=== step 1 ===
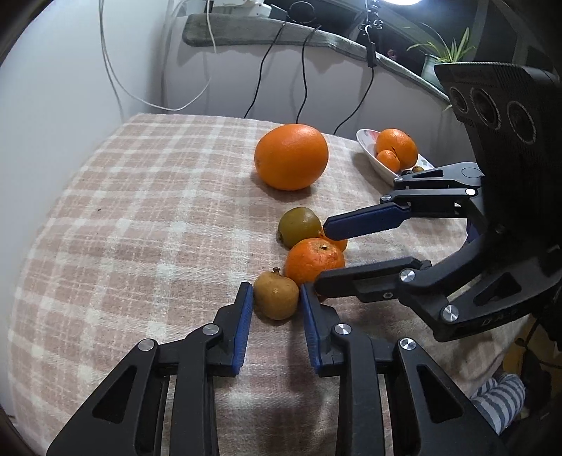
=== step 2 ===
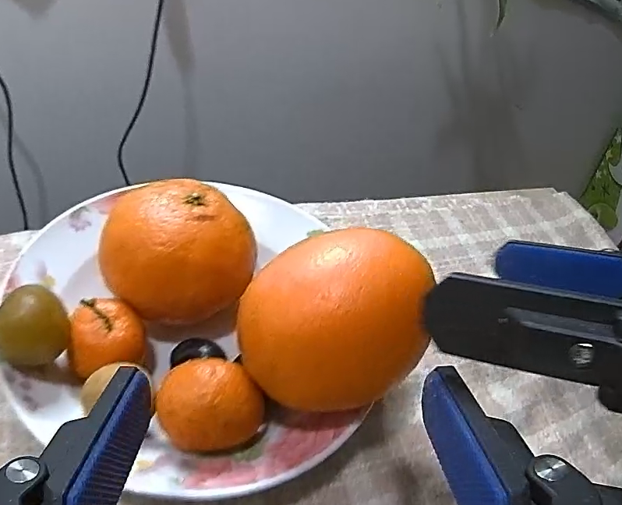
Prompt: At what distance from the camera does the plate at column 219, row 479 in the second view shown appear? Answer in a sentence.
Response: The scene depth at the plate at column 219, row 479 in the second view shown is 15.0 cm.

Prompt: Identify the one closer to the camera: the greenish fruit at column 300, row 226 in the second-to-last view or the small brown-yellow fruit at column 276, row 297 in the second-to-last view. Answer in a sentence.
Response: Of the greenish fruit at column 300, row 226 in the second-to-last view and the small brown-yellow fruit at column 276, row 297 in the second-to-last view, the shallower in depth is the small brown-yellow fruit.

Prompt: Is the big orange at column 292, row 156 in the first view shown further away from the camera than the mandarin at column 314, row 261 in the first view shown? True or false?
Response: true

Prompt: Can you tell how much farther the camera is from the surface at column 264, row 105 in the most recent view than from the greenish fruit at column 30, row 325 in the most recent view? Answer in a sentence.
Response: Relative to the greenish fruit at column 30, row 325 in the most recent view, the surface at column 264, row 105 in the most recent view is further back by 30.0 cm.

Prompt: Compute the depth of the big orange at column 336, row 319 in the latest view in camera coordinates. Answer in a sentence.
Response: The camera's distance to the big orange at column 336, row 319 in the latest view comes out to 15.1 cm.

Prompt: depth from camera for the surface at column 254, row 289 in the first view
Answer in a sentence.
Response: Measured from the camera, the surface at column 254, row 289 in the first view is 12.2 cm away.

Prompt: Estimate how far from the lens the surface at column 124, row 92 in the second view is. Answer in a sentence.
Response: Looking through the camera, the surface at column 124, row 92 in the second view is about 39.2 cm away.

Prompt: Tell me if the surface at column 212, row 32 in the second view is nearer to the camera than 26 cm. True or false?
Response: false

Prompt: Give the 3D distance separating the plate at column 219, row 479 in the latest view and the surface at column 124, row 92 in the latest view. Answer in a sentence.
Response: The direct distance between the plate at column 219, row 479 in the latest view and the surface at column 124, row 92 in the latest view works out to 35.6 cm.

